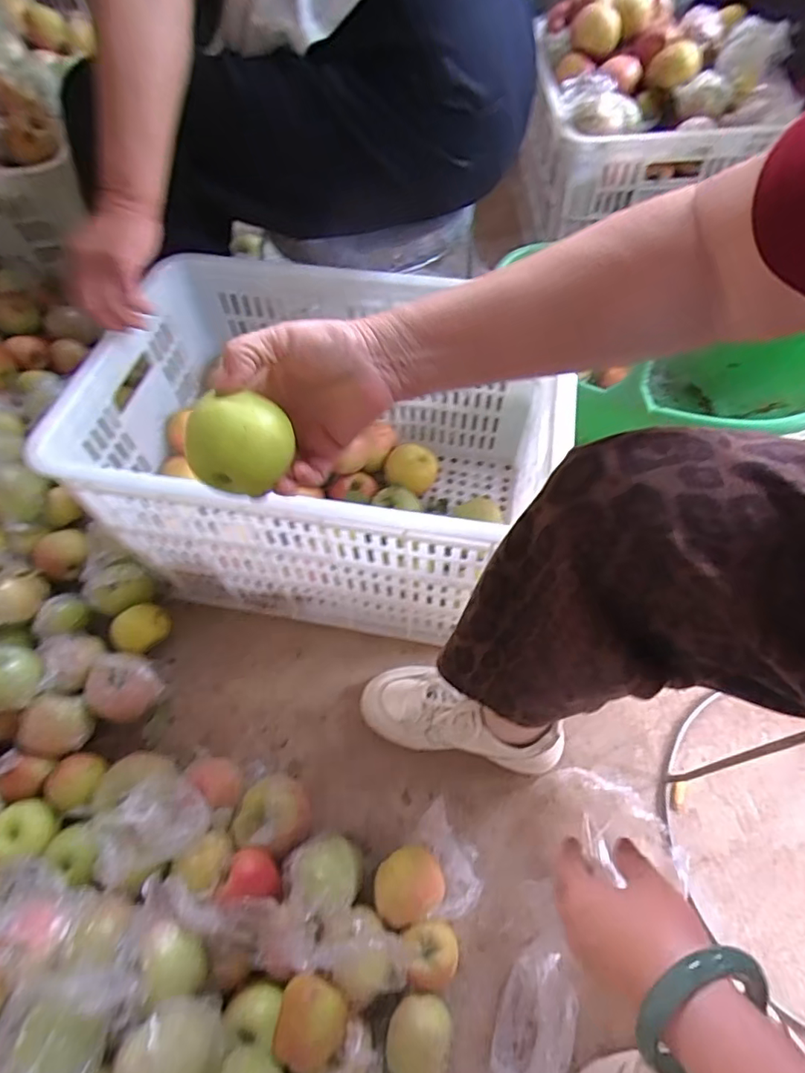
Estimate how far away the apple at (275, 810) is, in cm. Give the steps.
Opposite edges: (277, 773), (277, 857)
Real size ~ 9.4 cm
Size in the image = 857 - 773 = 84 px
Focal length ~ 530 px
Distance from the camera = focal length * real size / size in the image = 530 * 9.4 / 84 = 59.3 cm
